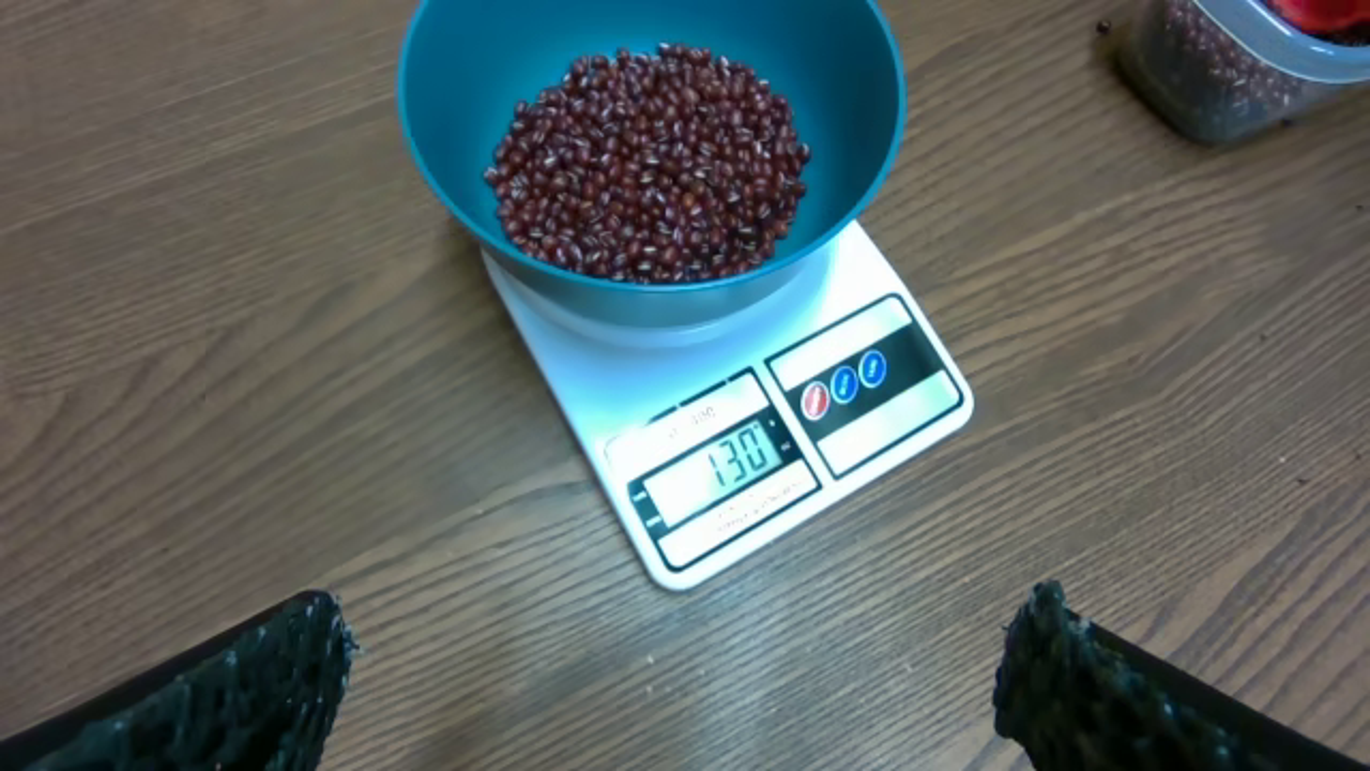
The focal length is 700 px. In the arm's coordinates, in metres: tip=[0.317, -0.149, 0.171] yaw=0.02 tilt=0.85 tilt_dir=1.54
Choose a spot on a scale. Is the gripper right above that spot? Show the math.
Scale: pixel (581, 365)
Spot straight below the gripper: (657, 660)
Offset right in the image ≈ -0.033 m
Offset up in the image ≈ 0.108 m
Image right, in the arm's axes = (cos(yaw), sin(yaw)) = (cos(0.02), sin(0.02)) = (1.000, 0.020)
Image up, in the arm's axes = (-sin(yaw), cos(yaw)) = (-0.020, 1.000)
Move = offset right × image right + offset up × image up = -0.033 × (1.000, 0.020) + 0.108 × (-0.020, 1.000) = (-0.035, 0.107) m
Target = tip + move = (0.317, -0.149) + (-0.035, 0.107) = (0.282, -0.042) m
Distance to move = √((-0.035)² + 0.107²) = 0.113 m
Lined up (within 0.02 m)? 0.113 ≥ 0.02, so no
